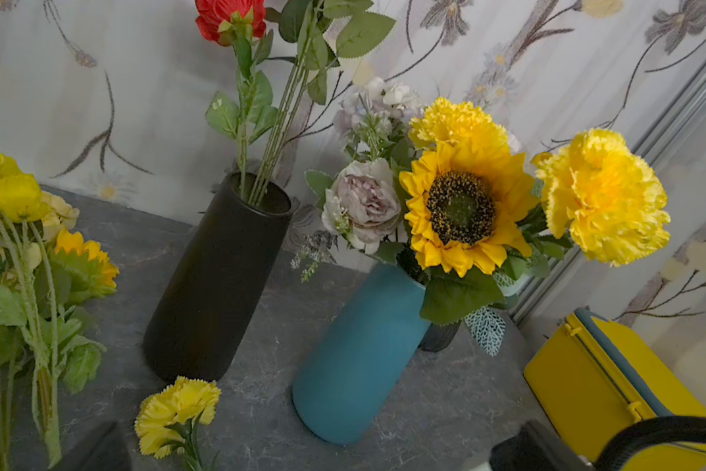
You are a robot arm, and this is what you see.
Question: If a vertical line swept across the image from left to right, which would it hit last: the yellow carnation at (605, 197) or the black vase at (206, 307)?
Answer: the yellow carnation

Question: If the arm picks up objects in order from the left of the image to the right, which does it grab first, the blue vase at (347, 379) or the yellow carnation?
Answer: the blue vase

Question: Suppose the black vase at (206, 307) gets flicked horizontally so it crosses the whole picture before leaving. Does it go right or left?
Answer: right

Question: Tearing strips off a print of this image starting at its bottom, which of the black vase at (206, 307) or the blue vase at (347, 379) is torn away first?
Answer: the blue vase

